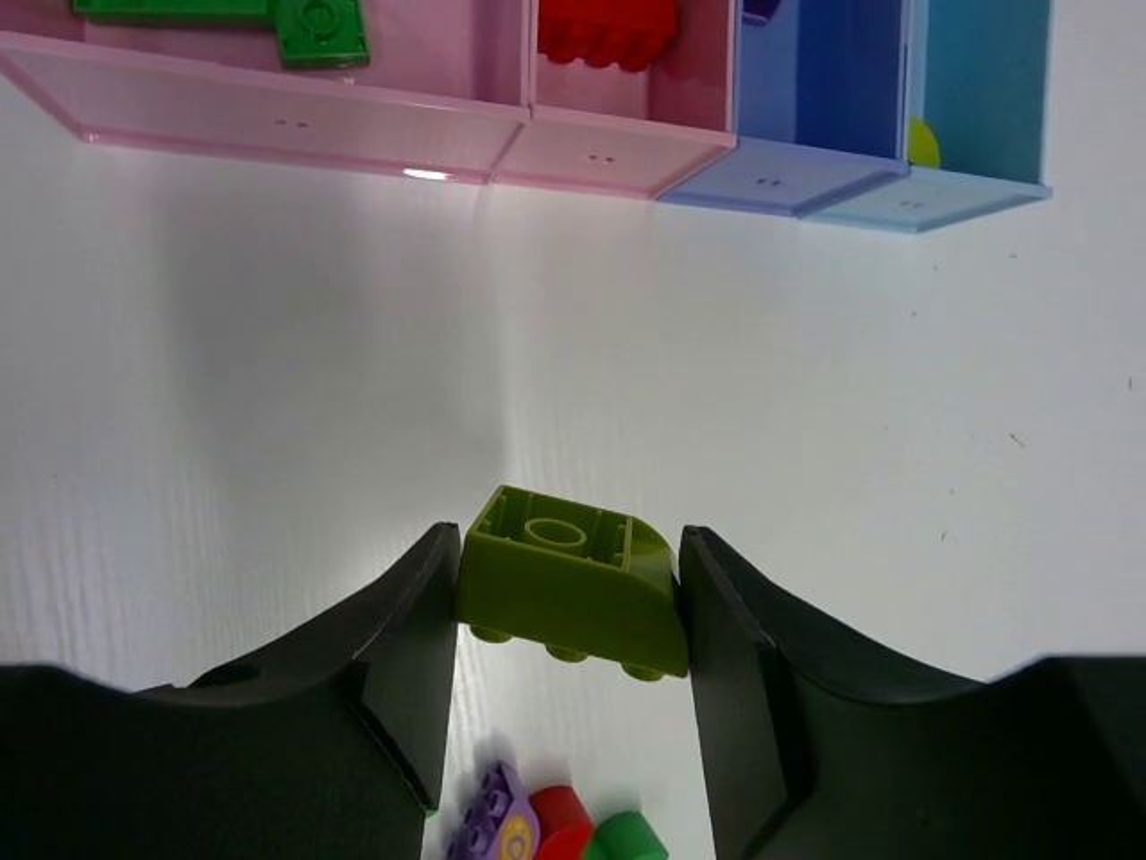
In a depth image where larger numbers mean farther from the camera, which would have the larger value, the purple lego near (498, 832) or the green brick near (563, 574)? the purple lego
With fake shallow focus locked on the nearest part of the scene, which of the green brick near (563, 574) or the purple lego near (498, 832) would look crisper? the green brick
